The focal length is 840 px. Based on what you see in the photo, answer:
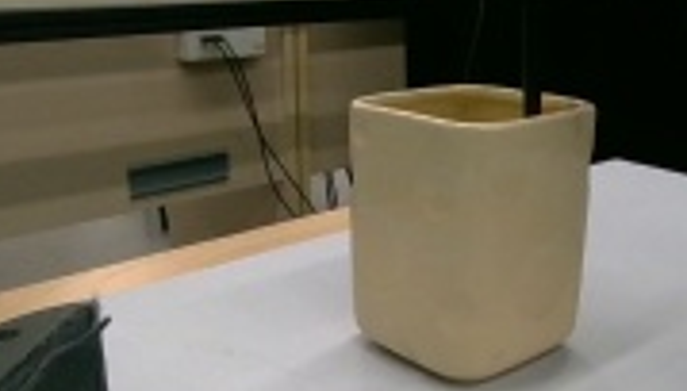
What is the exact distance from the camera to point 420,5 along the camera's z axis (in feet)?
5.04

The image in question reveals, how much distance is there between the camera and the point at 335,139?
71.59 inches

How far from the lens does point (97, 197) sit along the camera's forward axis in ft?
5.04

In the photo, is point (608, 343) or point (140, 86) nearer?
point (608, 343)

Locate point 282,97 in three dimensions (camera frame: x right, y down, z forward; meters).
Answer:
(-0.119, -0.192, 1.712)

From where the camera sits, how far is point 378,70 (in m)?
1.84

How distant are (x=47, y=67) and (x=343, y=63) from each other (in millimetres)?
601

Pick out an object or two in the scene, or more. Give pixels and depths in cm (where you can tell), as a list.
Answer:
- pen (531,55)
- cup (473,235): 31.2 cm

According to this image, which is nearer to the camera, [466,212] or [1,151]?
[466,212]

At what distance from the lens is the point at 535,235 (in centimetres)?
32.3

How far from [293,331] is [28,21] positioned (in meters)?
0.83

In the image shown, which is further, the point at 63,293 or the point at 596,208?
the point at 596,208

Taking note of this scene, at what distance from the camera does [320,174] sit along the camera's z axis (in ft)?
5.96

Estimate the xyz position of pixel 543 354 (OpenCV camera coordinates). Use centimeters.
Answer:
(8.9, 7.1, 36.1)

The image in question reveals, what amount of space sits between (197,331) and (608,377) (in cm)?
18.9

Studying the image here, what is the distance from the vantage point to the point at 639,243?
0.50 metres

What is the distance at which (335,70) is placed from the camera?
1.77m

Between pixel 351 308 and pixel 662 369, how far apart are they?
0.15 metres
